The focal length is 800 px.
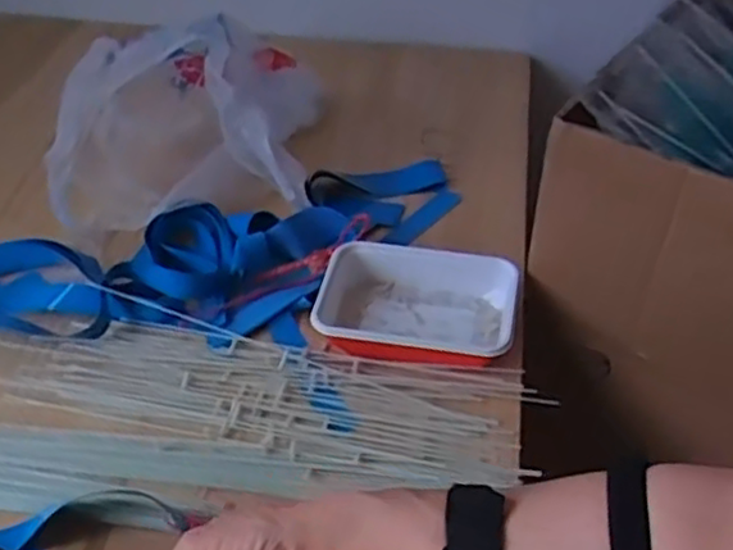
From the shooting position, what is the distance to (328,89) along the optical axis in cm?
96.4

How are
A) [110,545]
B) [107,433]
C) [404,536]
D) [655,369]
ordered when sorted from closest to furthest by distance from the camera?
[404,536]
[110,545]
[107,433]
[655,369]

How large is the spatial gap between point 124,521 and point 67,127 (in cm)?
36.1

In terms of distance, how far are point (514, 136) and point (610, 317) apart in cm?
28.5

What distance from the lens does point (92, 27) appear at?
46.34 inches

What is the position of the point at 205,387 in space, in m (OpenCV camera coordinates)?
(-0.131, 0.094, 0.671)

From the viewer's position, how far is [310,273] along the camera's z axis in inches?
29.87

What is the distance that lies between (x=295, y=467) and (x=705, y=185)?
0.366 metres

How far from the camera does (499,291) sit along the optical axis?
728 mm

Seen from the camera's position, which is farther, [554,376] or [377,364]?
[554,376]

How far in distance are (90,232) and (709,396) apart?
614 mm

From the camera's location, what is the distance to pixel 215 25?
2.452 feet

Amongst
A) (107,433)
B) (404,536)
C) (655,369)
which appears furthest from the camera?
(655,369)

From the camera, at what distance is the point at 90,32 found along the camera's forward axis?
1181mm

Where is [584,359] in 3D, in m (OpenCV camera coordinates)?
(0.205, 0.080, 0.735)

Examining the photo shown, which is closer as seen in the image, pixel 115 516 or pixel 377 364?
pixel 115 516

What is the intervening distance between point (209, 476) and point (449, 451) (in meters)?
0.183

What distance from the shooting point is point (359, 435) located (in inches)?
24.76

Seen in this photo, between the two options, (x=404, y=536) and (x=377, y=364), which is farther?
(x=377, y=364)

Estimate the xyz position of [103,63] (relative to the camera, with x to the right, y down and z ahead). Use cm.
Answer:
(-24.0, -19.3, 76.4)

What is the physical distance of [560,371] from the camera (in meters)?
0.752

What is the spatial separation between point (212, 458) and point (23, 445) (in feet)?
0.479

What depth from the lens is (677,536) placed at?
0.324 metres
